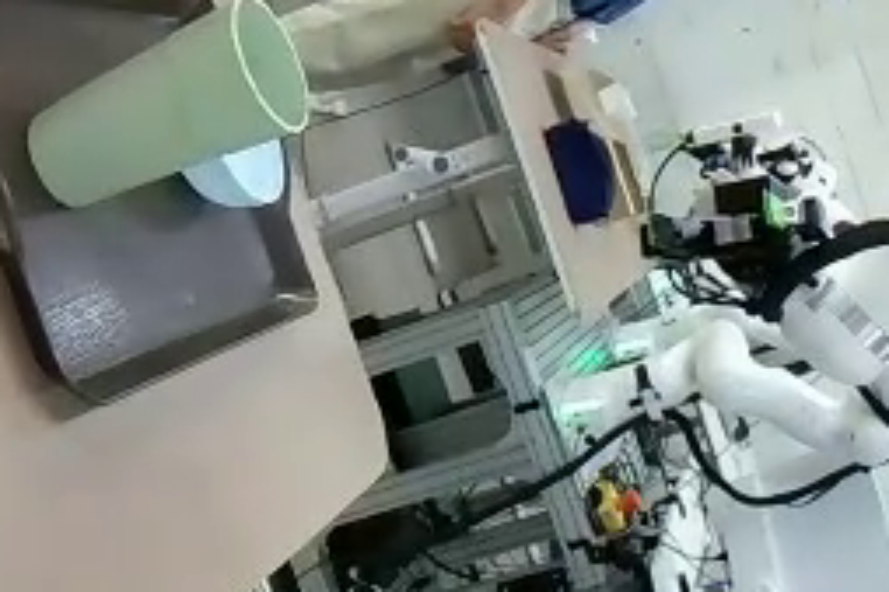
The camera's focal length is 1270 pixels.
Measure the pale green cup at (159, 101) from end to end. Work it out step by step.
Real size ≈ 17.5 cm
Edge pixels: (28, 148), (295, 54)
Size in the image = √((295 - 28)² + (148 - 54)²) = 283 px
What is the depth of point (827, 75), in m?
4.607
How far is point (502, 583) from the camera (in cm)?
253.3
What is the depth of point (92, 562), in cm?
69.6
